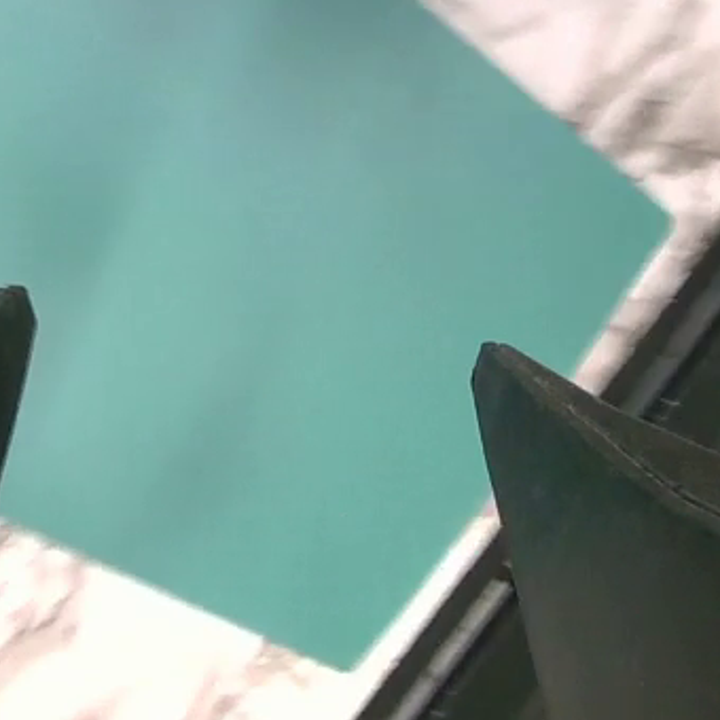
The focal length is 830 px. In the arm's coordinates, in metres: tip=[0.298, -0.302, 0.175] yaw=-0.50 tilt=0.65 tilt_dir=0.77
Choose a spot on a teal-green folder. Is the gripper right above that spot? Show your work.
Teal-green folder: pixel (70, 60)
Spot straight below the gripper: (164, 202)
Offset right in the image ≈ -0.029 m
Offset up in the image ≈ 0.049 m
Image right, in the arm's axes = (cos(yaw), sin(yaw)) = (cos(-0.50), sin(-0.50)) = (0.878, -0.479)
Image up, in the arm's axes = (-sin(yaw), cos(yaw)) = (0.479, 0.878)
Move = offset right × image right + offset up × image up = -0.029 × (0.878, -0.479) + 0.049 × (0.479, 0.878) = (-0.002, 0.057) m
Goal = tip + move = (0.298, -0.302) + (-0.002, 0.057) = (0.296, -0.245) m
Length of the move = √((-0.002)² + 0.057²) = 0.057 m
Lined up (within 0.02 m)? 0.057 ≥ 0.02, so no
